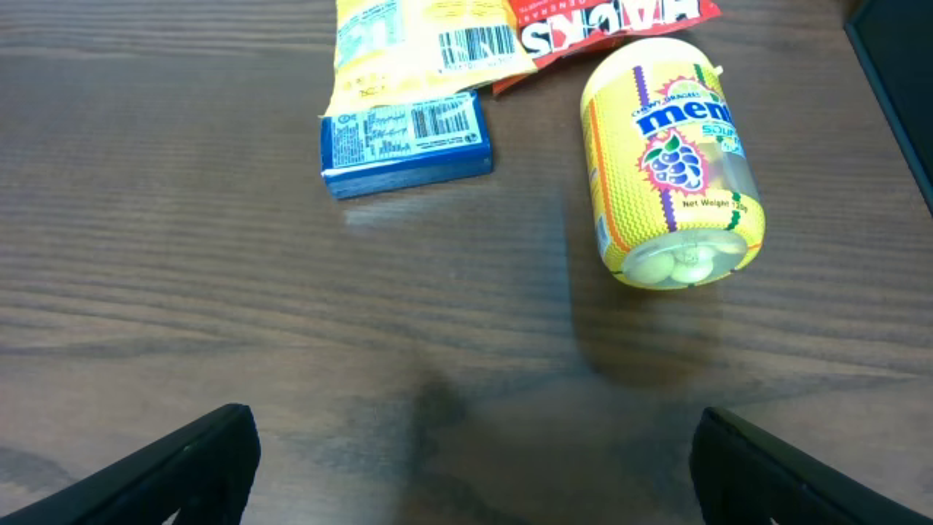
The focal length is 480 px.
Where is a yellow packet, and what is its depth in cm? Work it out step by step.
Pixel: (423, 48)
Edges: (336, 57), (529, 57)
Size in pixels = 529 - 336 = 193 px
Actual size ~ 10.2 cm
Distance from the camera = focal length * actual size / size in pixels = 480 * 10.2 / 193 = 25.4 cm
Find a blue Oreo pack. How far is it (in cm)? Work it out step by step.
Pixel: (406, 145)
Edges: (321, 160), (486, 131)
Size in pixels = sqrt((486 - 321)**2 + (160 - 131)**2) = 168 px
Actual size ~ 7.6 cm
Distance from the camera = focal length * actual size / size in pixels = 480 * 7.6 / 168 = 21.7 cm
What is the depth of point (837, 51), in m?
0.255
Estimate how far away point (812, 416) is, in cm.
16.8
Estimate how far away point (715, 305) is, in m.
0.191
